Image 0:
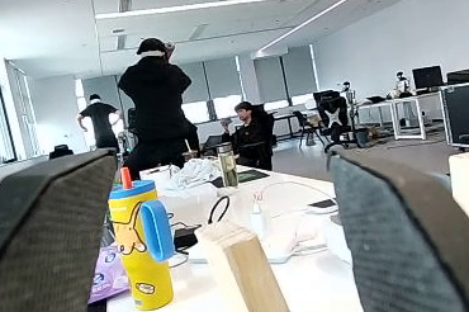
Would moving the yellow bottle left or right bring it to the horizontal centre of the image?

right

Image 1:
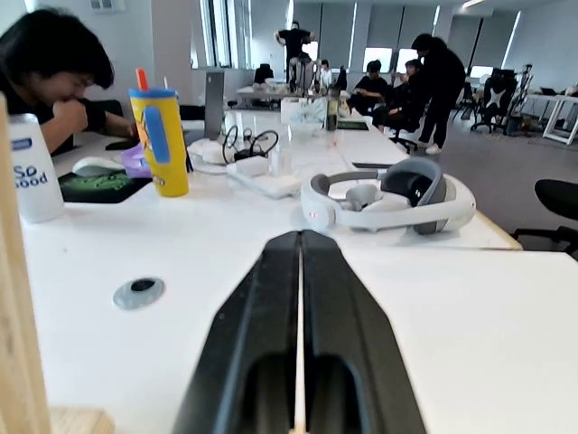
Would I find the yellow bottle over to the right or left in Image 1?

left

